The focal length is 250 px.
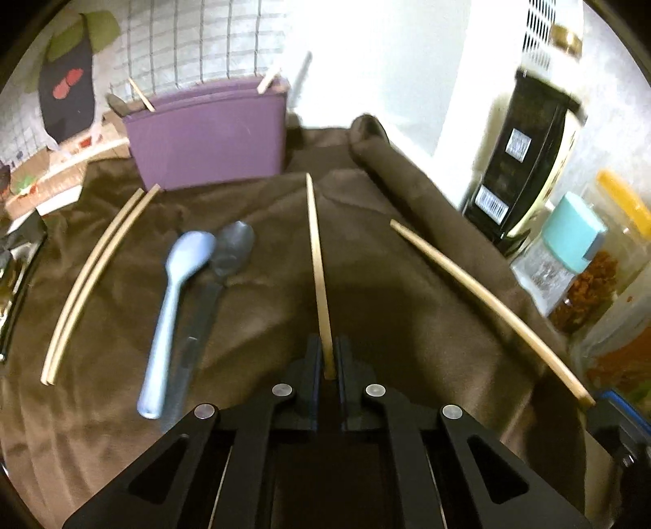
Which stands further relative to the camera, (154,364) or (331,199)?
(331,199)

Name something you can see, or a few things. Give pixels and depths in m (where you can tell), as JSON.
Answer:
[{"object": "purple utensil caddy", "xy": [208, 136], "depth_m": 0.210}, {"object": "wooden chopstick", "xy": [318, 261]}, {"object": "dark grey spoon", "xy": [216, 285], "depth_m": 0.167}, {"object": "brown cloth", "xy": [265, 293], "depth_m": 0.169}, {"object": "light blue spoon", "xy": [175, 301], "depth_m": 0.148}]

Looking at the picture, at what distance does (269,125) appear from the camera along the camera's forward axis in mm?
218

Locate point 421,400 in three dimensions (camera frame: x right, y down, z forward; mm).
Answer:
(57, 75, 131)

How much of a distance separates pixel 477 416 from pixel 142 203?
0.36 m

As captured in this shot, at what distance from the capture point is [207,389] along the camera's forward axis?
0.405 feet

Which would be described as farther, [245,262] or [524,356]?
[245,262]

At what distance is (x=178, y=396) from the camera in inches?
4.58

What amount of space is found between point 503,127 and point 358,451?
10.37 inches

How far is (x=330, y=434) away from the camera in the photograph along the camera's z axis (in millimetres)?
115

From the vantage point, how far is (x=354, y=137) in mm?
274

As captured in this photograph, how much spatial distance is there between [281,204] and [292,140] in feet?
0.50

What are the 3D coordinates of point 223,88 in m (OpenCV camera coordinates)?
(-0.126, -0.228, 0.225)

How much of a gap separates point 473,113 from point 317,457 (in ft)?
1.00

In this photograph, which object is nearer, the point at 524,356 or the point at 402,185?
the point at 524,356

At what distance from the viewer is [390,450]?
5.4 cm

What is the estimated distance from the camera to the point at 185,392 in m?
0.12

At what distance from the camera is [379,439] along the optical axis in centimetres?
6.5
